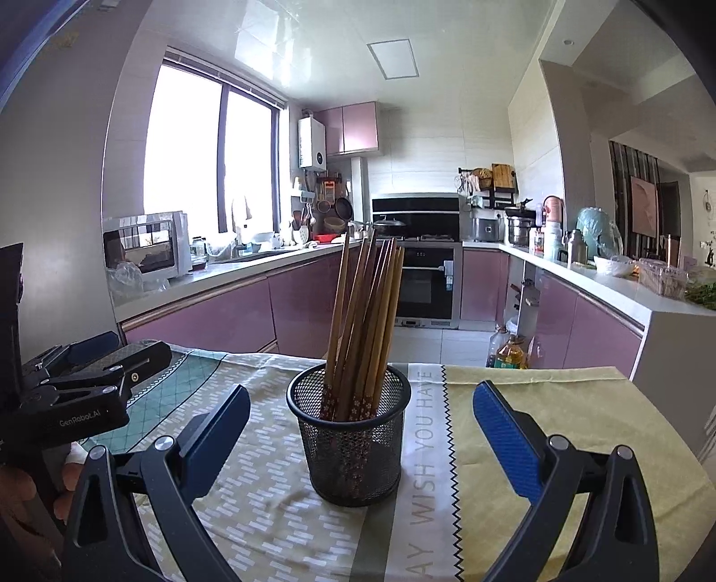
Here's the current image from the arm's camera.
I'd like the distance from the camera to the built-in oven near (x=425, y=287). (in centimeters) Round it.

240 cm

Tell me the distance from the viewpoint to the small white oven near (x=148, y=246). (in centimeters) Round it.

73 cm

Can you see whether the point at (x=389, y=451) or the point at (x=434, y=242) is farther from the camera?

the point at (x=434, y=242)

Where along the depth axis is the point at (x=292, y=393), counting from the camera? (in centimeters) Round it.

19 cm

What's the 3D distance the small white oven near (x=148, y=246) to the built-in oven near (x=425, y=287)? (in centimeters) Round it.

213 cm

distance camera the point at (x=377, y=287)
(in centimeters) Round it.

24 cm

